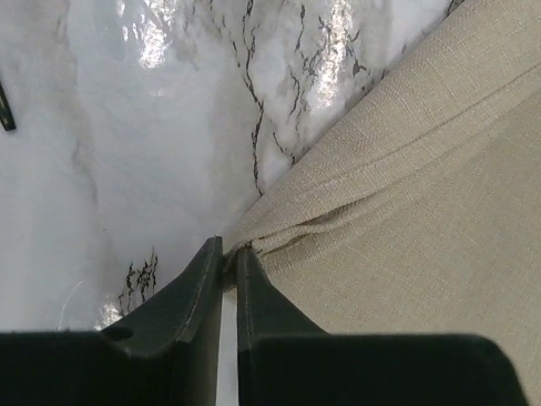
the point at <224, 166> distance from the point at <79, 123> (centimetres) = 5.4
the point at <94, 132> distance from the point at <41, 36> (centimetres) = 3.5
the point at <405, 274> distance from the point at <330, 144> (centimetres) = 6.7
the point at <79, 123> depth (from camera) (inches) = 5.8
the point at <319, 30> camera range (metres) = 0.164
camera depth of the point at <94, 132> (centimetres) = 15.0
